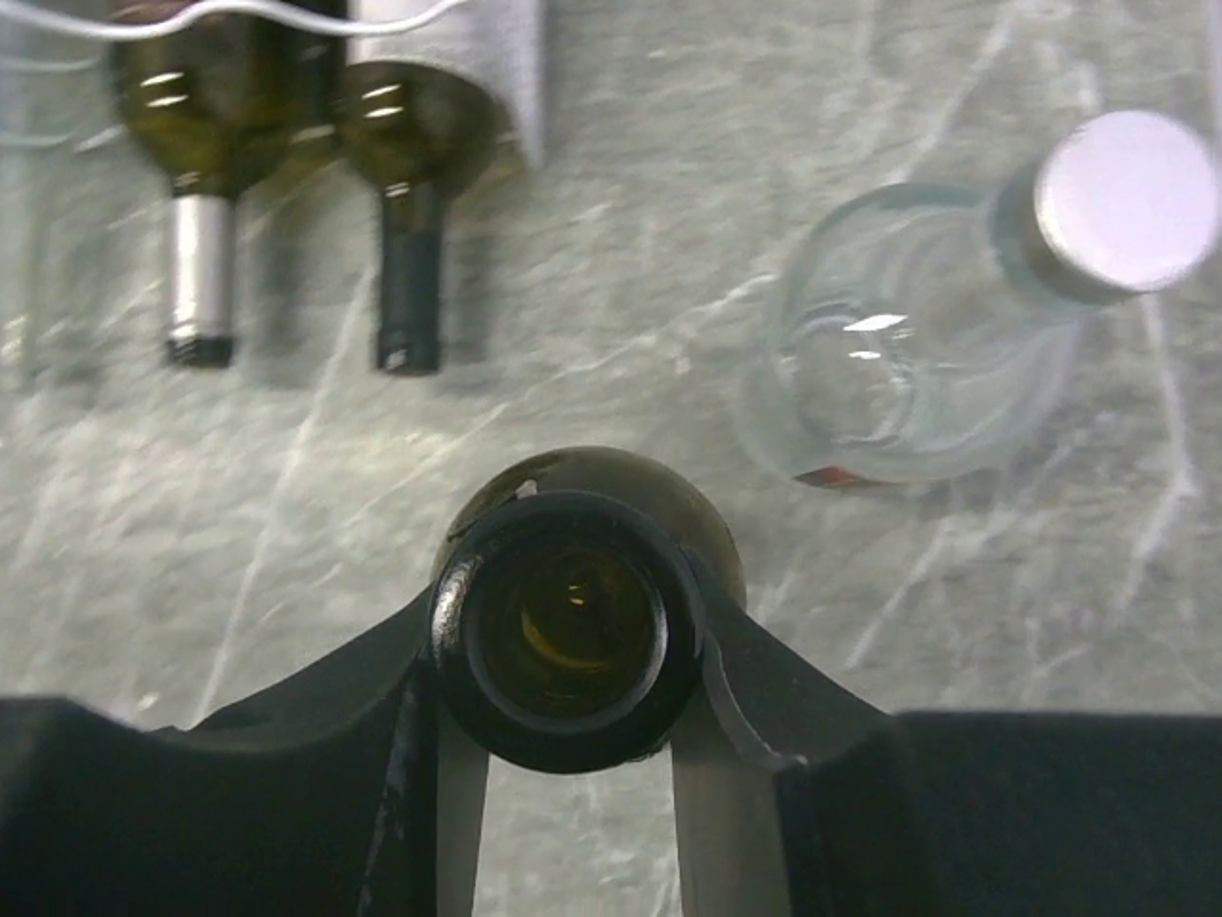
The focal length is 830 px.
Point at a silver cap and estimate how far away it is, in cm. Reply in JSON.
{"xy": [1127, 182], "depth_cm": 14.5}
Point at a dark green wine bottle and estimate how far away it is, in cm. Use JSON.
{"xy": [419, 115], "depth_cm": 33.2}
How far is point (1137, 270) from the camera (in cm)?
14.4
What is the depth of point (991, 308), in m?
0.18
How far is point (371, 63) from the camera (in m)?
0.32
